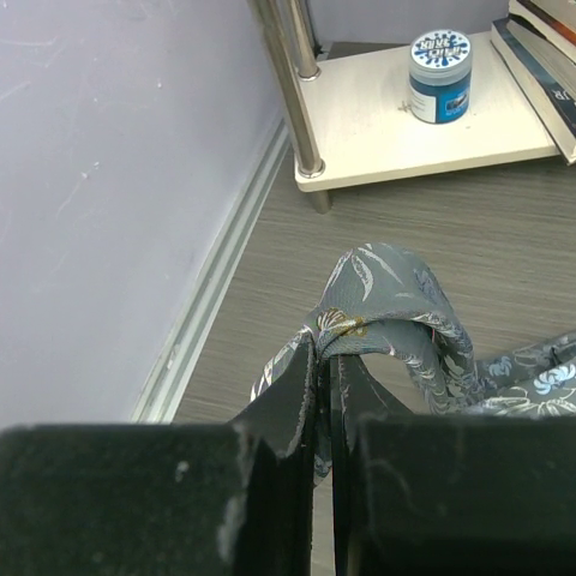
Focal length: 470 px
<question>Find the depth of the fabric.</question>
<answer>about 14.3 centimeters</answer>
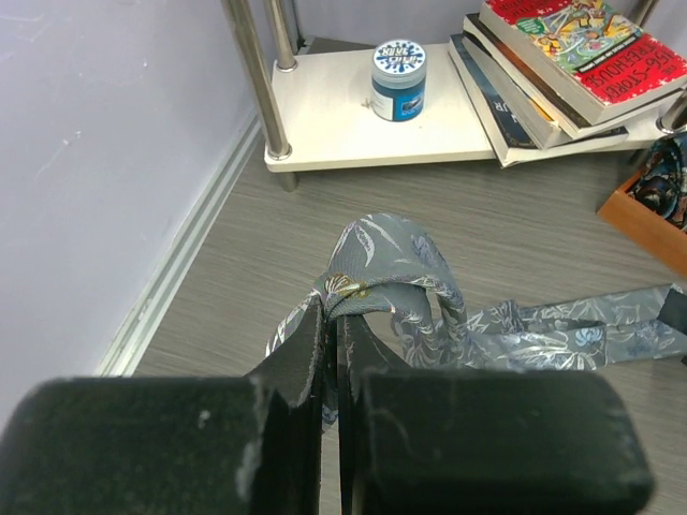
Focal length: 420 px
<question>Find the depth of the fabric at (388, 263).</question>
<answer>about 14.7 centimeters</answer>
